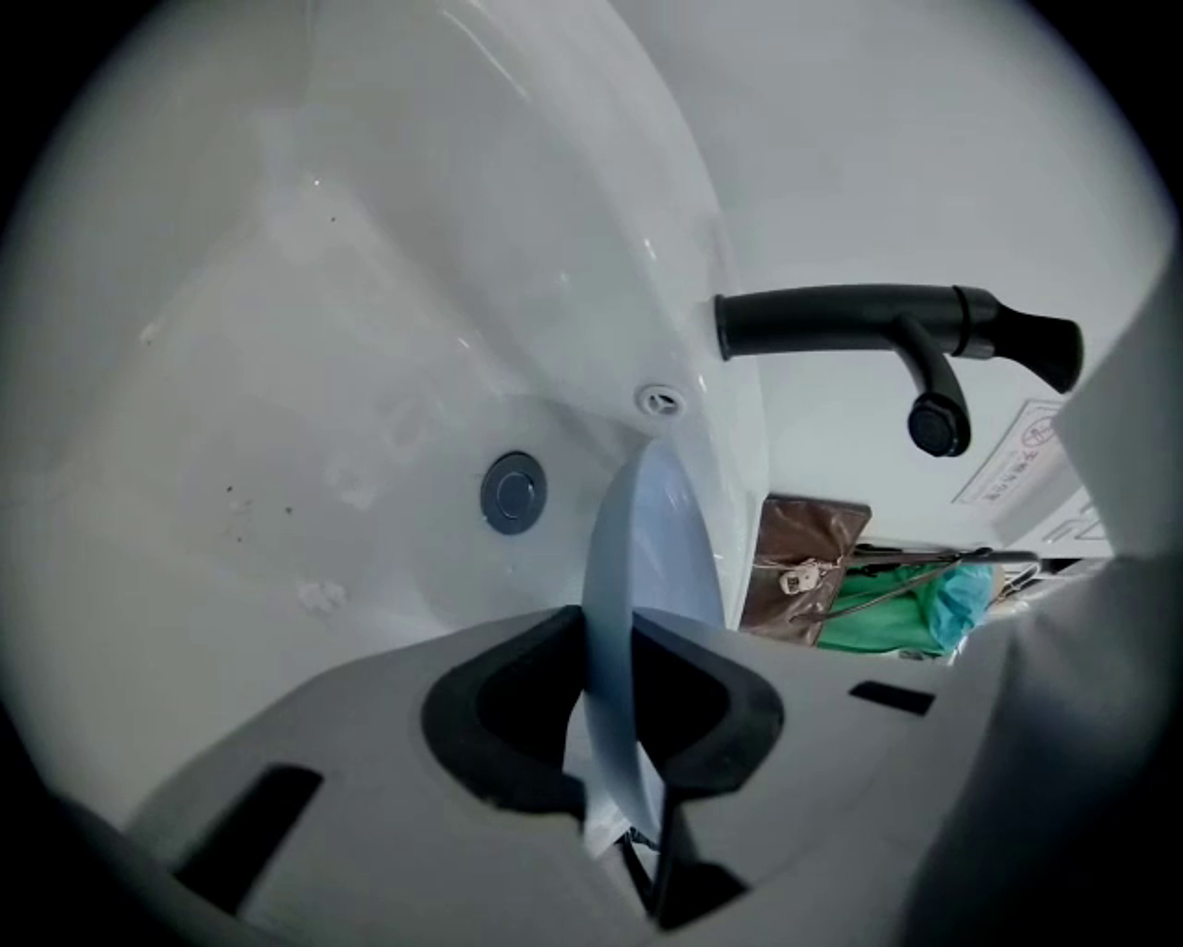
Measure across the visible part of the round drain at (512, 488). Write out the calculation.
Real span ≈ 6.1 cm
Edge pixels: (512, 452), (512, 535)
Span in the image = 535 - 452 = 83 px
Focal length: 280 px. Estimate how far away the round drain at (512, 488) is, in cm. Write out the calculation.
Distance = focal length × real span / span in the image = 280 × 6.1 / 83 = 20.6 cm
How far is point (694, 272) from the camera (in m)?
0.129
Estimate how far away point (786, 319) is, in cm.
13.4
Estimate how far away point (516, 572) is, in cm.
20.4
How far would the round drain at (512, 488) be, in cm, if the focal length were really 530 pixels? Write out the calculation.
Distance = focal length × real span / span in the image = 530 × 6.1 / 83 = 39.0 cm
